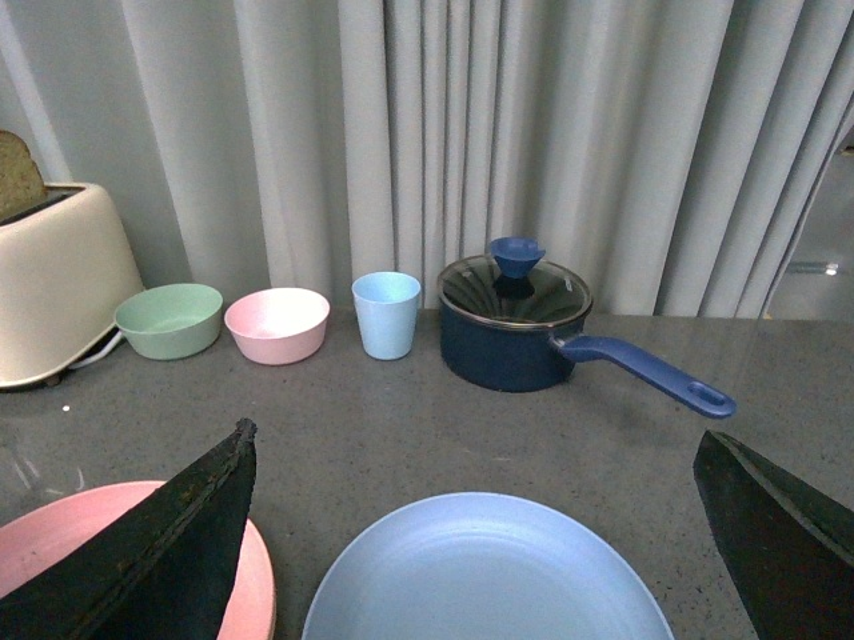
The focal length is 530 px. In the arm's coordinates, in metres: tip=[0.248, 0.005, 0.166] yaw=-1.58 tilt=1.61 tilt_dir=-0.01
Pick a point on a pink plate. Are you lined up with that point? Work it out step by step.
Pink plate: at (43, 536)
Going straight down, the gripper lands: below the picture
Error right in the picture ≈ -0.280 m
Error up in the picture ≈ 0.174 m
Picture right, in the arm's axes = (cos(yaw), sin(yaw)) = (cos(-1.58), sin(-1.58)) = (-0.009, -1.000)
Picture up, in the arm's axes = (-sin(yaw), cos(yaw)) = (1.000, -0.009)
Move = error right × picture right + error up × picture up = -0.280 × (-0.009, -1.000) + 0.174 × (1.000, -0.009) = (0.177, 0.278) m
Goal = tip + move = (0.248, 0.005) + (0.177, 0.278) = (0.425, 0.283) m
Length of the move = √(0.177² + 0.278²) = 0.330 m
Lined up (within 0.02 m)? 0.330 ≥ 0.02, so no
